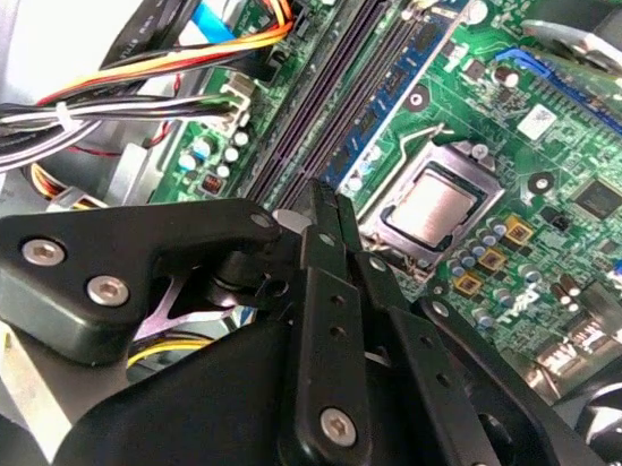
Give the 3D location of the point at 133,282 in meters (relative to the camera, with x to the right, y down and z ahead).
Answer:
(-0.031, 0.009, 0.077)

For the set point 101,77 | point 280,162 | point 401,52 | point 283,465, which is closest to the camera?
point 283,465

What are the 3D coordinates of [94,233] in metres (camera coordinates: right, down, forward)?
(-0.041, 0.000, 0.082)

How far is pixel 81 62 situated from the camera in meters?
0.202

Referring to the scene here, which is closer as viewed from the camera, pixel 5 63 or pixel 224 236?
pixel 224 236

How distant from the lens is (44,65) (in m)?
0.203

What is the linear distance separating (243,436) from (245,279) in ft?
0.167

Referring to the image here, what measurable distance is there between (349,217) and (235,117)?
63 mm

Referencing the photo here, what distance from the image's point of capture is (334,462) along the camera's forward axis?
6.0 cm

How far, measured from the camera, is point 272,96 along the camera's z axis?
0.636 ft

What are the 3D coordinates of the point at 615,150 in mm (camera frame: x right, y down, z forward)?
(138, -37, 208)

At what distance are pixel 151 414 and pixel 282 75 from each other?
0.159 meters

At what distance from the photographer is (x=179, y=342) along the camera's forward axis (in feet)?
0.726

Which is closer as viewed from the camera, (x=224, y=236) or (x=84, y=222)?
(x=84, y=222)

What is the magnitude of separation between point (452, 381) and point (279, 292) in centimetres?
4.6

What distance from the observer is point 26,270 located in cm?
6.8

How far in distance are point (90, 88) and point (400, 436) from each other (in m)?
0.136

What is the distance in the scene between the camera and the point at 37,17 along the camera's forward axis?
0.635 ft

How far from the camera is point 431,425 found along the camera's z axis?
0.076 meters

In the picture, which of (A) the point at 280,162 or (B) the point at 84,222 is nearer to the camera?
(B) the point at 84,222

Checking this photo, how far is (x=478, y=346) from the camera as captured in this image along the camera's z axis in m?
0.115

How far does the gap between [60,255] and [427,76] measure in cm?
16.4

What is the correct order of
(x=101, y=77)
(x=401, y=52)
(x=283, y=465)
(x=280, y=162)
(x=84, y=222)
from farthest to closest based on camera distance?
(x=280, y=162) > (x=401, y=52) > (x=101, y=77) > (x=84, y=222) > (x=283, y=465)
